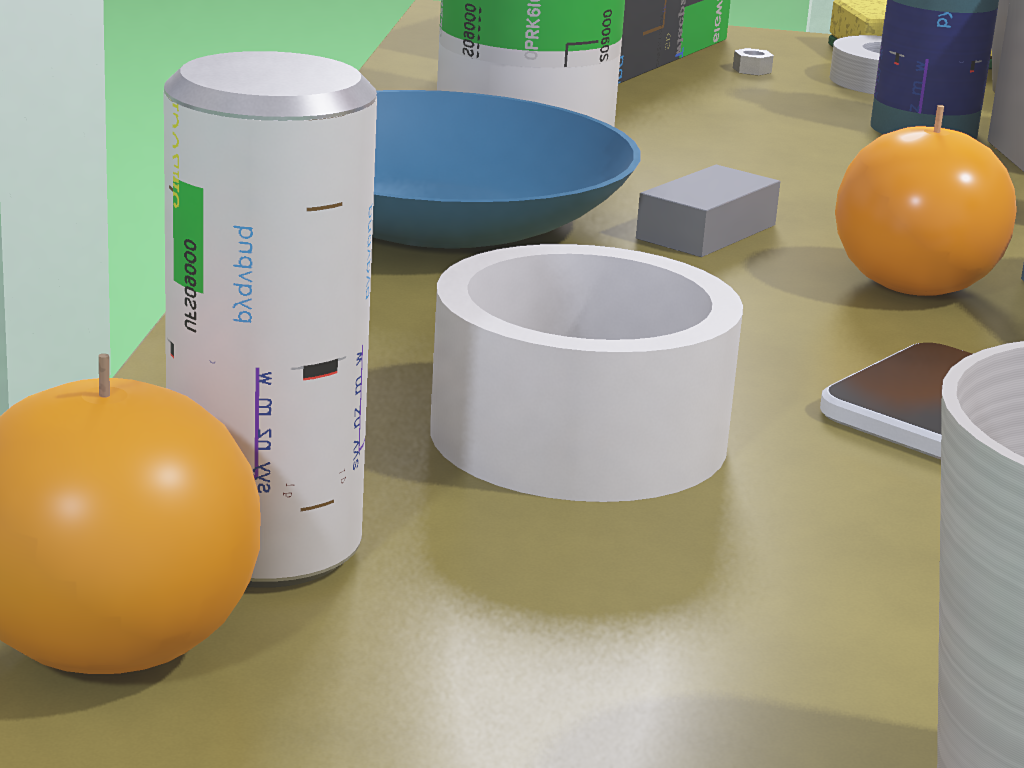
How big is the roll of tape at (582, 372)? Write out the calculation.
Real size ≈ 9.1 cm
Opposite edges: (434, 357), (733, 388)
Size in the image = √((733 − 434)² + (388 − 357)²) = 301 px
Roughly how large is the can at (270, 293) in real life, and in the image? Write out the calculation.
Real size ≈ 13.9 cm
Opposite edges: (270, 52), (270, 587)
Size in the image = 587 − 52 = 535 px
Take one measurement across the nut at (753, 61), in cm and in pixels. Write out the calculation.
Real size ≈ 2.2 cm
Opposite edges: (733, 59), (772, 64)
Size in the image = √((772 − 733)² + (64 − 59)²) = 39 px
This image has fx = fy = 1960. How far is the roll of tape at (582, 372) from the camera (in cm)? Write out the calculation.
Depth = focal length × real size ÷ size in the image = 1960 × 9.1 ÷ 301 = 59.3 cm
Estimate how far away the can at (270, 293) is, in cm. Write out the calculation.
Depth = focal length × real size ÷ size in the image = 1960 × 13.9 ÷ 535 = 50.9 cm
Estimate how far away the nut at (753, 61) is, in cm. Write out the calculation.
Depth = focal length × real size ÷ size in the image = 1960 × 2.2 ÷ 39 = 110.6 cm
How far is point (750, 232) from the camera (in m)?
0.82
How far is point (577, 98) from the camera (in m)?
0.92
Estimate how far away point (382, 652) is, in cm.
49.5
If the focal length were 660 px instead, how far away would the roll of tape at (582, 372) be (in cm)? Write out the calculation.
Depth = focal length × real size ÷ size in the image = 660 × 9.1 ÷ 301 = 20.0 cm
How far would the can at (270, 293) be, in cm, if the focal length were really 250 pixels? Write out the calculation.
Depth = focal length × real size ÷ size in the image = 250 × 13.9 ÷ 535 = 6.5 cm
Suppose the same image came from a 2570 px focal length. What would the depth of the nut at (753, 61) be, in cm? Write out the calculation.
Depth = focal length × real size ÷ size in the image = 2570 × 2.2 ÷ 39 = 145.0 cm
